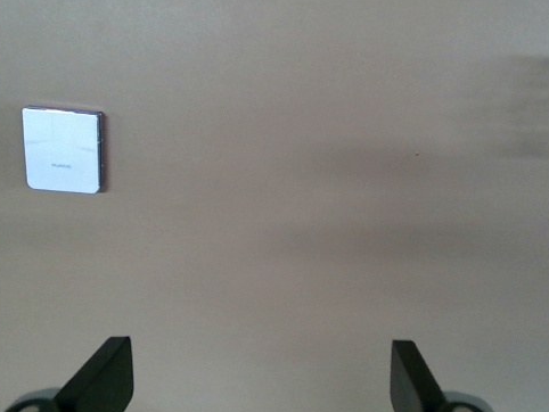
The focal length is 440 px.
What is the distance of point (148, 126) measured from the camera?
0.47m

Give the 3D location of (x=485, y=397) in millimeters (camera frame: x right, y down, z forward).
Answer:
(274, 249, 563)

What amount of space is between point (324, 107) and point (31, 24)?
30.2 cm

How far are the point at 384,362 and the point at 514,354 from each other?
6.42 inches

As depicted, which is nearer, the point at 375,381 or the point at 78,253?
the point at 78,253

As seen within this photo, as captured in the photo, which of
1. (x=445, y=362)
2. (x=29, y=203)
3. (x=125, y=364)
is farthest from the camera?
(x=445, y=362)

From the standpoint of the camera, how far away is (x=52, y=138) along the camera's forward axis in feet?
1.50

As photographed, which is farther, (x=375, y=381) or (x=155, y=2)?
(x=375, y=381)

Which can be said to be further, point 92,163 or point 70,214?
point 70,214

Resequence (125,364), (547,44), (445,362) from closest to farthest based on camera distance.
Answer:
(125,364)
(547,44)
(445,362)

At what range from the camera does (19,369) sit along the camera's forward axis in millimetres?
571

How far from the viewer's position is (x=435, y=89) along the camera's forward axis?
0.44 meters

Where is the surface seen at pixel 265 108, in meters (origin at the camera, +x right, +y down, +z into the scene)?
(-0.008, -0.101, 0.456)

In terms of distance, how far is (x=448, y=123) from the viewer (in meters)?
0.45

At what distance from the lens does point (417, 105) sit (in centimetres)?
44.8

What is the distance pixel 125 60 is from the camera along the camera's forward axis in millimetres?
445

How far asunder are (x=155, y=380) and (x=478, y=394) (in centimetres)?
41.5

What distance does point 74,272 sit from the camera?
0.53 meters

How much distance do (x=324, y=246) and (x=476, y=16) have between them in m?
0.29

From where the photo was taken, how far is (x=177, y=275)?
0.52m

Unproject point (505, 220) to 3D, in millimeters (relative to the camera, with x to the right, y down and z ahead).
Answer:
(261, 16, 485)

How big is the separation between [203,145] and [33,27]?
0.20 m

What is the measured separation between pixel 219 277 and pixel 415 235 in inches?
9.07
